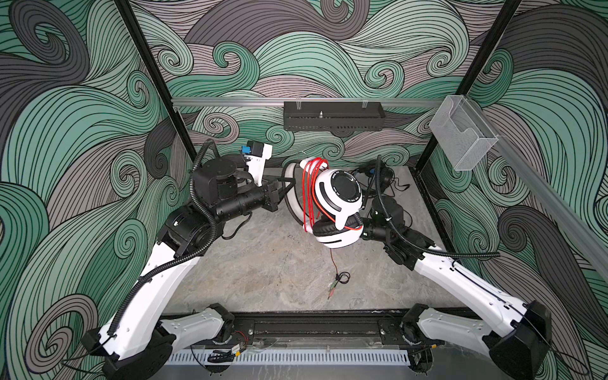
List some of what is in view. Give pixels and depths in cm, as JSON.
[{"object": "black headphone cable", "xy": [408, 186], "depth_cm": 117.6}, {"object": "black base rail", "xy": [389, 326], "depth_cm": 75.1}, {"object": "black perforated metal tray", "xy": [346, 116], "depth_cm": 98.9}]
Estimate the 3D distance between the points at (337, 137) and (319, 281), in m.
0.690
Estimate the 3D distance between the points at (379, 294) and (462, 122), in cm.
78.1
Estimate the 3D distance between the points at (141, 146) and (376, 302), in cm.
101.3
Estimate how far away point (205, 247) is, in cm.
37.2
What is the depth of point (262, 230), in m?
1.006
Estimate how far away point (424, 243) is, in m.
0.528
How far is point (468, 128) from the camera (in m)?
0.795
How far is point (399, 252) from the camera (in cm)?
53.1
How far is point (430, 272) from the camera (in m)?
0.497
